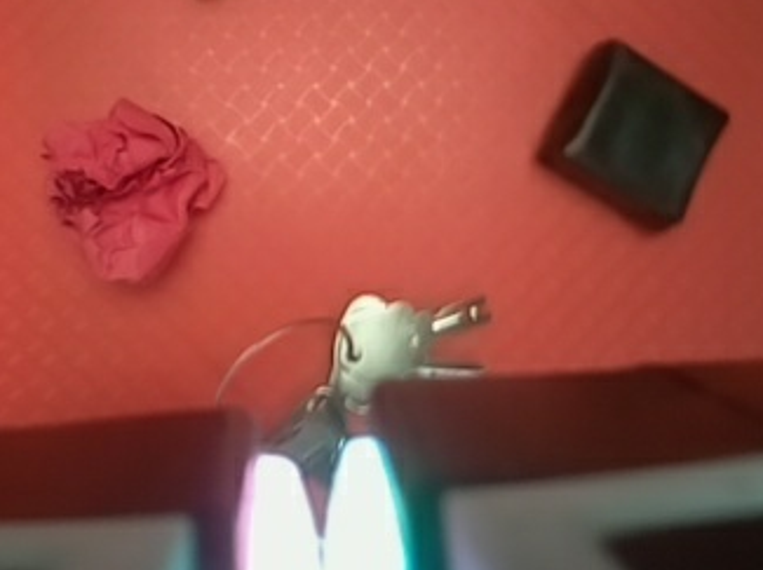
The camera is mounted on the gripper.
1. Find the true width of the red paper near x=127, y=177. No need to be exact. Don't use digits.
five centimetres
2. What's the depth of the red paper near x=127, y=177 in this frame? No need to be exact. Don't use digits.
twenty-three centimetres
